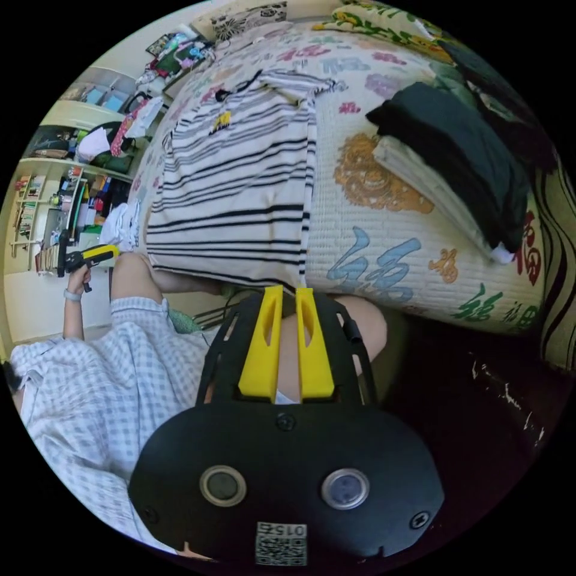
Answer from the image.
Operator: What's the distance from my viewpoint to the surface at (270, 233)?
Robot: 0.342 m.
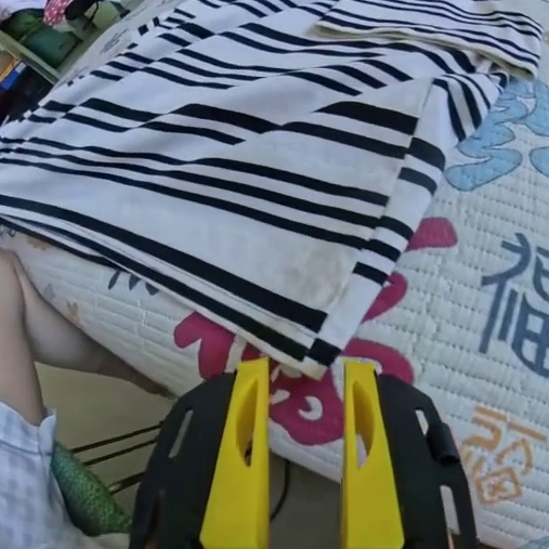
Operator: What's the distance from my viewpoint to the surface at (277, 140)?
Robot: 0.289 m.
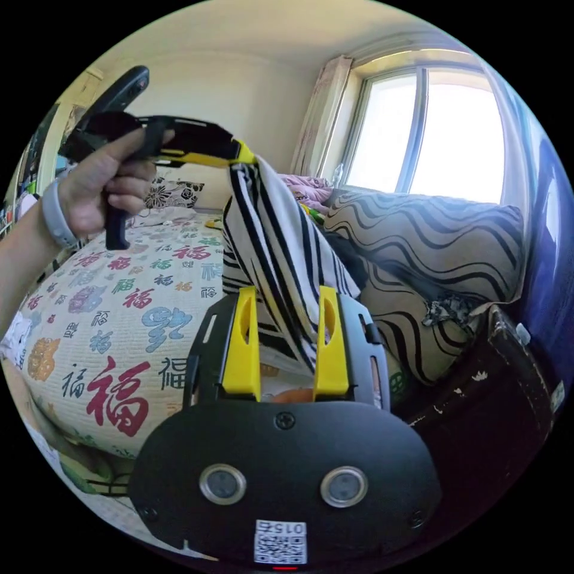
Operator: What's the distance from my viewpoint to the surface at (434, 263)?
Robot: 0.421 m.
